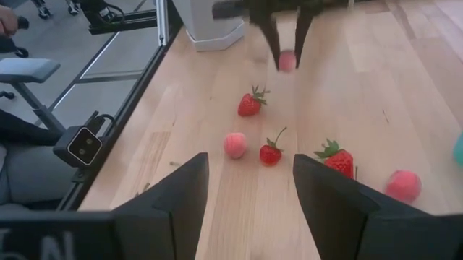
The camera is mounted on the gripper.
Prompt: Please estimate how far the pink fruit at column 404, row 184 lies ahead of the gripper tips along its pointing axis. Tell me briefly.
Response: 9.9 cm along the approach axis.

Prompt: What distance along the pointing axis separates the jaws from the small red strawberry at column 270, row 152? Tell me briefly.
Response: Still 16.5 cm.

Prompt: Which way should you move, and how far in each direction, so you point directly at the pink fruit at column 404, row 184? Answer in a sentence.
Response: I'd say 15.9 cm right and 7.5 cm down.

Prompt: gripper to the small red strawberry at column 270, row 152: go left or go right? Tell me briefly.
Response: Right for the small red strawberry at column 270, row 152.

